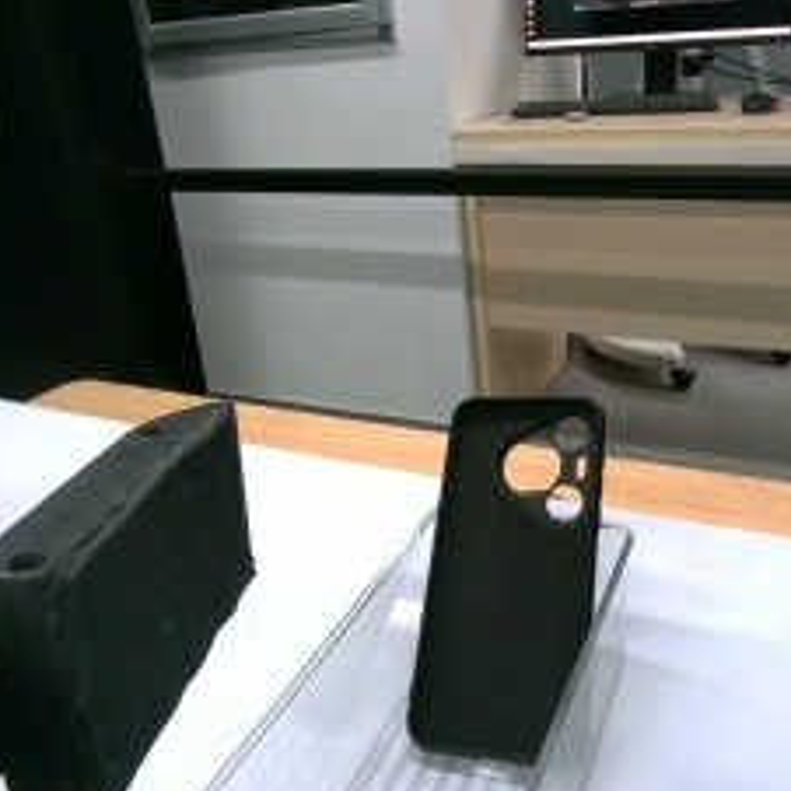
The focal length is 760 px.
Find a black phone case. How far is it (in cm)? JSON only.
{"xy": [512, 579], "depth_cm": 34.9}
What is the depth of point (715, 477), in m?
0.557
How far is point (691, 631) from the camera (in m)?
0.387
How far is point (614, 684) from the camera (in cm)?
34.7
